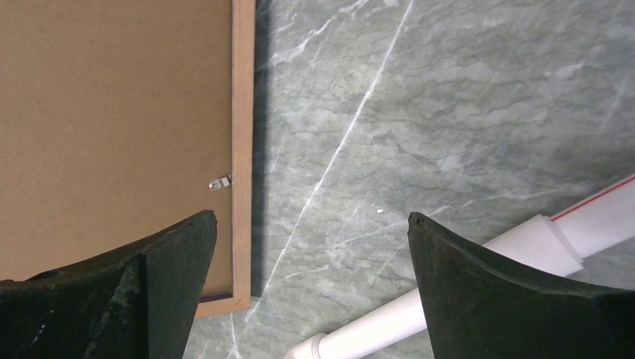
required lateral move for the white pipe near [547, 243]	Right.
